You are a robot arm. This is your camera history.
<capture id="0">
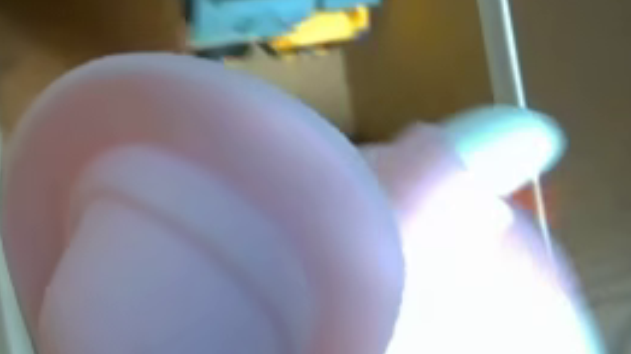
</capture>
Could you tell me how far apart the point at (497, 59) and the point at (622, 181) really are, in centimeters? 21 centimetres
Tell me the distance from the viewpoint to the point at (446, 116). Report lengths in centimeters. 32 centimetres
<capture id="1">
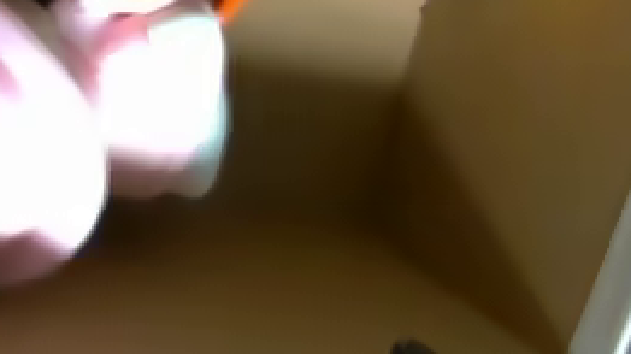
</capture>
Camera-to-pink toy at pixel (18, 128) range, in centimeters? 14 centimetres
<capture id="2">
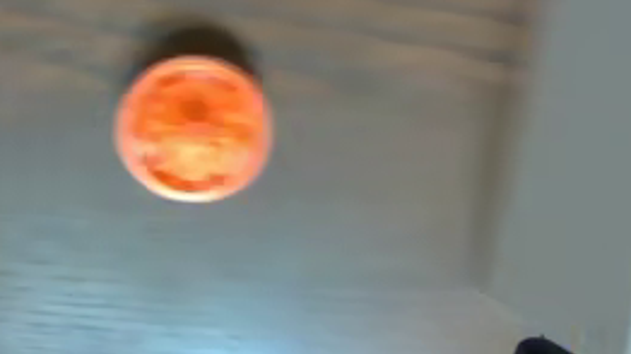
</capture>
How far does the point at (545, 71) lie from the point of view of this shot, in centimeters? 30 centimetres
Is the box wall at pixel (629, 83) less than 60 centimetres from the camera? Yep
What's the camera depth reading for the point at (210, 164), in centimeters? 28 centimetres
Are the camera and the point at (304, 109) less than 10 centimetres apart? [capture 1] Nope
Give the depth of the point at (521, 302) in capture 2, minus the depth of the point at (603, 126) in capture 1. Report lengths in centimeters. 8 centimetres
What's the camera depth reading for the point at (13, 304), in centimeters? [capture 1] 16 centimetres
